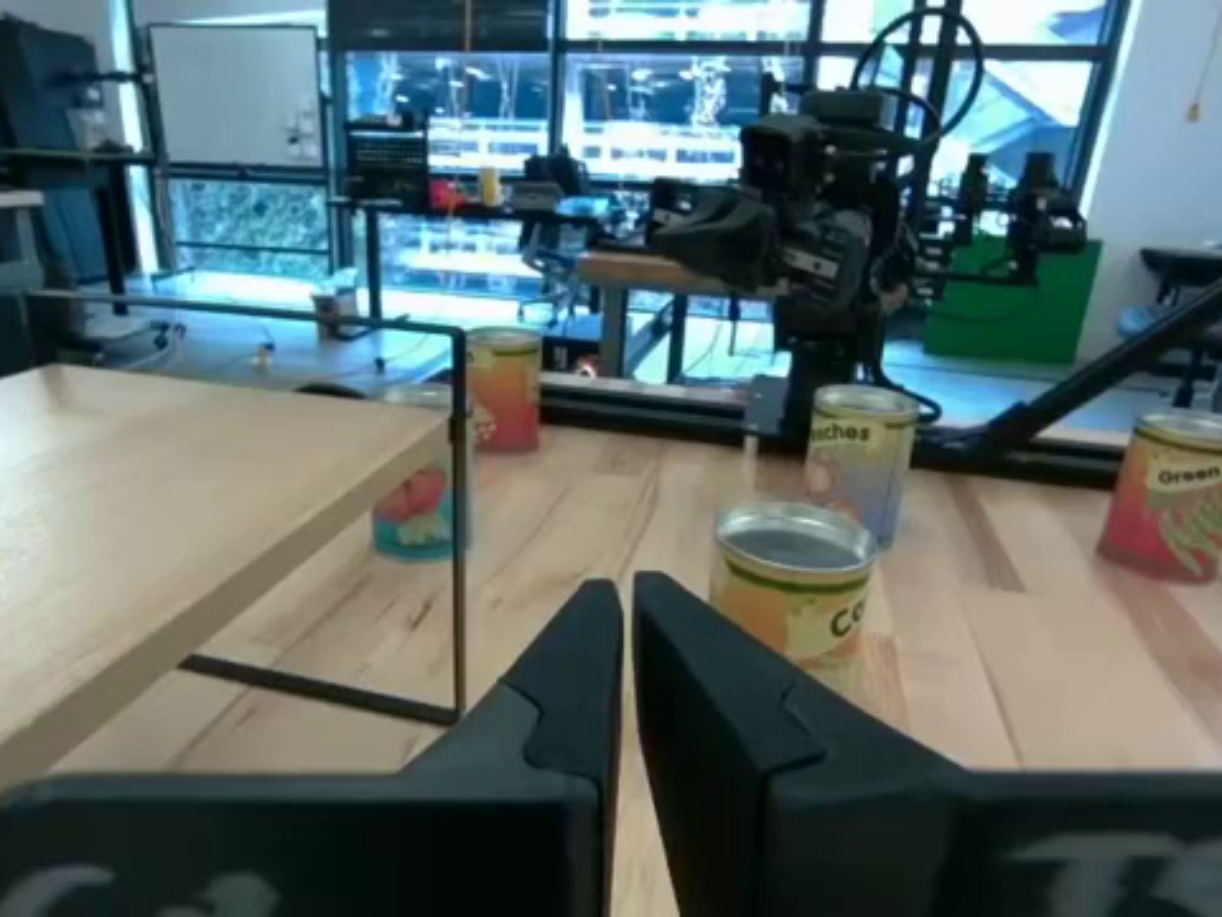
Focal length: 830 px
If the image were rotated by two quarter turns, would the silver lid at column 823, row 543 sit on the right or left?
left
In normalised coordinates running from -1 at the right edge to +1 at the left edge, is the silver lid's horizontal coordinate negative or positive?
negative
